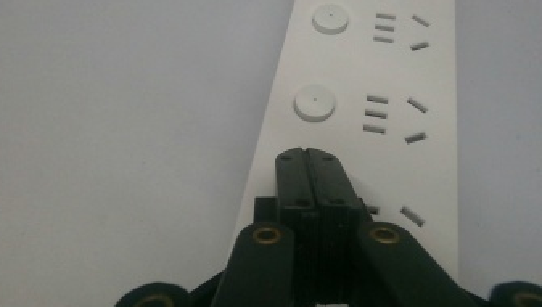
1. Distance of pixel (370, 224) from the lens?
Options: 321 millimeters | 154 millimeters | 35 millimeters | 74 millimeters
74 millimeters
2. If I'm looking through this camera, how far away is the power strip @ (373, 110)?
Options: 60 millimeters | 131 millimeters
131 millimeters
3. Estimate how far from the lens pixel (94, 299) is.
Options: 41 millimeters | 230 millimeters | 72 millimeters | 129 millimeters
129 millimeters
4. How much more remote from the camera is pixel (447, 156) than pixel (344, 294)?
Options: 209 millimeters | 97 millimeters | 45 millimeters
45 millimeters
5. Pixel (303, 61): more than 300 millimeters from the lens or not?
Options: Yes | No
No
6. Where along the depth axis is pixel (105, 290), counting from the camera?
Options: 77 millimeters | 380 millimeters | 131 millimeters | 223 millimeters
131 millimeters
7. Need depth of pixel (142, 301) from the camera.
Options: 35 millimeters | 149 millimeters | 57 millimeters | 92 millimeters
57 millimeters
